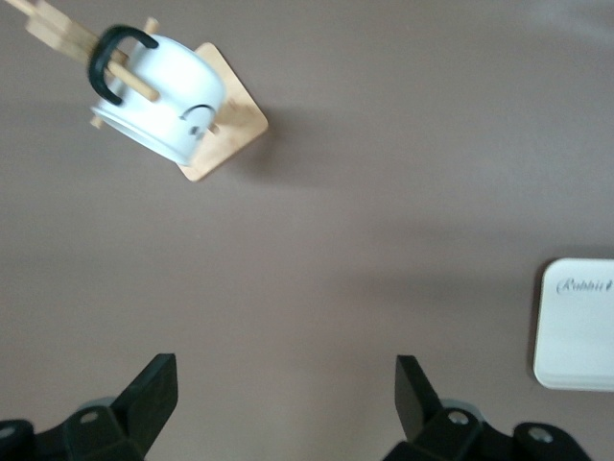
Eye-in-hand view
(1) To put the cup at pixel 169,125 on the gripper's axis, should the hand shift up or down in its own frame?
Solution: up
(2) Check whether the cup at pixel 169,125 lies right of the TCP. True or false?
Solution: false
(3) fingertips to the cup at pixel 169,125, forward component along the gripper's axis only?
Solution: 0.173 meters
